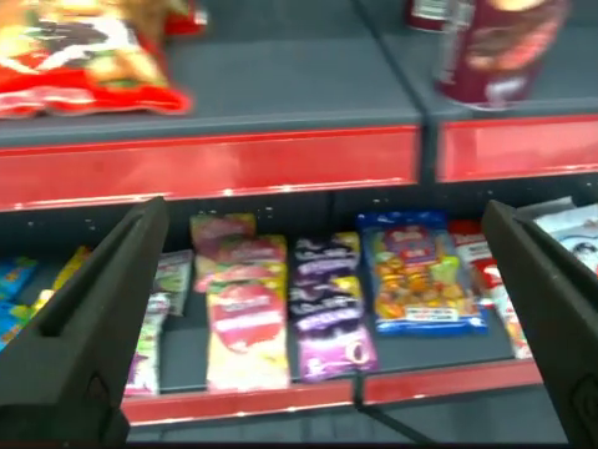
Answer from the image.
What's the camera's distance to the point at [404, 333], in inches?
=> 23.5 inches.
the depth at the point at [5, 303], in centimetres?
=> 63.2 centimetres.
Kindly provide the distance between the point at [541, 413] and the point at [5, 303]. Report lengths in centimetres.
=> 107.6 centimetres.
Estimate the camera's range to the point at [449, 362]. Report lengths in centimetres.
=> 58.1 centimetres.
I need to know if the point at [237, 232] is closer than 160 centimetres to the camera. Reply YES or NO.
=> YES.
